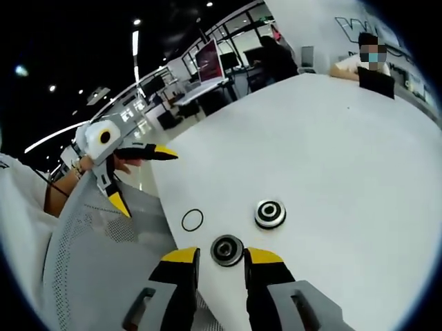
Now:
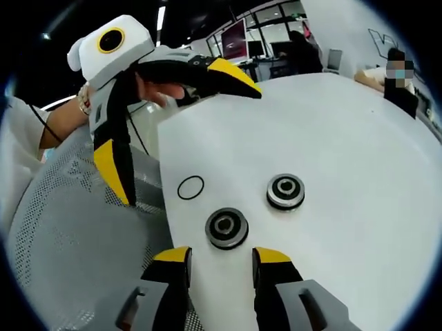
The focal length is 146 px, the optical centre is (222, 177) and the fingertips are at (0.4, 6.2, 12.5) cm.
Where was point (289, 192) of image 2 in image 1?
[271, 214]
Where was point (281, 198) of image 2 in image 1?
[266, 220]
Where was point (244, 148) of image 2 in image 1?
[231, 178]
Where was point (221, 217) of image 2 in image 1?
[221, 243]
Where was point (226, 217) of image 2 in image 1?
[225, 243]
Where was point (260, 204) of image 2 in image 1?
[250, 227]
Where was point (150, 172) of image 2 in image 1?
[151, 207]
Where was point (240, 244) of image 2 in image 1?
[239, 261]
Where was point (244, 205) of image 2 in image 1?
[238, 230]
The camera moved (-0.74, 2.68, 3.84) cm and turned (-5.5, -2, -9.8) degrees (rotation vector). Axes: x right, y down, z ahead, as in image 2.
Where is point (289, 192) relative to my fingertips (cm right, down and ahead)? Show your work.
Match in image 1: (271, 214)
Lens distortion: too large to triangulate
Depth by eye ≈ 13.7 cm
Right of the camera ≈ 6.8 cm
Down from the camera ≈ 1.5 cm
From the fingertips = (right, down, depth) - fingertips = (6.8, 1.5, 13.7) - (0.4, 6.2, 12.5) = (6.4, -4.7, 1.2) cm
Is that point where the fingertips would close? no
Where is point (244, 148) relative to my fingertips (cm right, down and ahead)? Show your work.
Match in image 1: (231, 178)
Lens distortion: small
Without the rotation = (231, 178) rotated by (5.5, 2, 9.8) degrees = (237, 166)
Shift in y = 166 - 148 = 18 px
Pixels from centre = 166 - 177 = -11 px
Depth = (focal length * move down - pixels from centre * move ahead) / shift = (146 * 2.68 - (-11) * 3.84) / 18 = (391.28 - (-42.24)) / 18 = 433.52 / 18 = 24.1 cm
Right of the camera = (x - centre x) * depth / focal length = (244 - 222) * 24.1 / 146 = 3.6 cm
Down from the camera = (y - centre y) * depth / focal length = (148 - 177) * 24.1 / 146 = -4.8 cm
From the fingertips = (right, down, depth) - fingertips = (3.6, -4.8, 24.1) - (0.4, 6.2, 12.5) = (3.2, -11.0, 11.6) cm
Is that point where the fingertips would close? no
